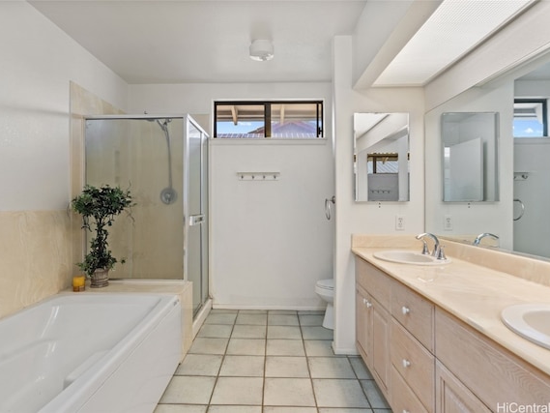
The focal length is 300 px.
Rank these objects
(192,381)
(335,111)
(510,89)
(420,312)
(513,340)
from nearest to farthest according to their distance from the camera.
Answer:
(513,340) < (420,312) < (510,89) < (192,381) < (335,111)

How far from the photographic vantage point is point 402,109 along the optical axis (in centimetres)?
235

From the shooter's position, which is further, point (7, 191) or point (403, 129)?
point (403, 129)

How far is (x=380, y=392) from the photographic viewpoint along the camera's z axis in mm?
1908

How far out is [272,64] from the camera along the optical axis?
2846 mm

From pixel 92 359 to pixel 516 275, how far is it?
6.69 ft

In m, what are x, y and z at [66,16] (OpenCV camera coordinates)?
(-1.47, -1.33, 2.06)

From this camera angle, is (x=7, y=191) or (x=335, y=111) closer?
(x=7, y=191)

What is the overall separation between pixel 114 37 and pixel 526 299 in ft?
10.00

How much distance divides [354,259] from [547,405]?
1.63 m

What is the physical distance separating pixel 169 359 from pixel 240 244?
61.9 inches

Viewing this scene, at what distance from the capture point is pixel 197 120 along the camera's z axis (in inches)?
130

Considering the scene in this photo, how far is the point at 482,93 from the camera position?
1.79 metres

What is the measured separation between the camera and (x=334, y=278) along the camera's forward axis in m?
2.38

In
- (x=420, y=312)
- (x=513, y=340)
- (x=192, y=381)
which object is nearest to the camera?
(x=513, y=340)

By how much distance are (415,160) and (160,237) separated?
221 centimetres

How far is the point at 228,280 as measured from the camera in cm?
332

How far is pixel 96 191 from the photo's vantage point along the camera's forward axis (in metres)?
2.25

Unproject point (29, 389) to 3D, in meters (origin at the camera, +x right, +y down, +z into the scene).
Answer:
(-1.32, 0.98, 1.57)

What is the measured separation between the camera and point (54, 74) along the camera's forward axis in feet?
6.95

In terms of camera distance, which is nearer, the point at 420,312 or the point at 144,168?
the point at 420,312

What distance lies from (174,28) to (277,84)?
4.34ft

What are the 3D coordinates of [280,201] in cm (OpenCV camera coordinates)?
(6, -5, 332)
